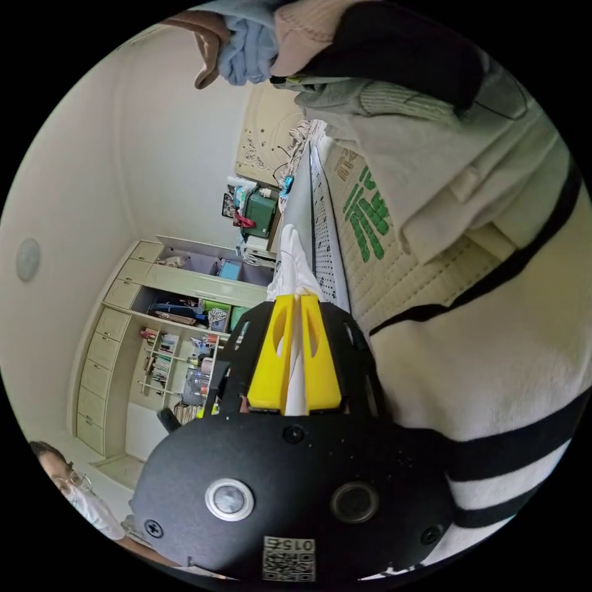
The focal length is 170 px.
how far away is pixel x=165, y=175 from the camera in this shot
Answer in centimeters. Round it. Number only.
186
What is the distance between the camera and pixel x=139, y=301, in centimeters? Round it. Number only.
231
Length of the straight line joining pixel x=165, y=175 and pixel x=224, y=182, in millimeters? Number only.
1071
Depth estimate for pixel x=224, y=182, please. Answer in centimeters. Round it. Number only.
213
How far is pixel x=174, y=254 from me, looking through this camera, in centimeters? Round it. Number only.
303
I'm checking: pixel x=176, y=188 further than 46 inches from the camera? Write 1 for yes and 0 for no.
1
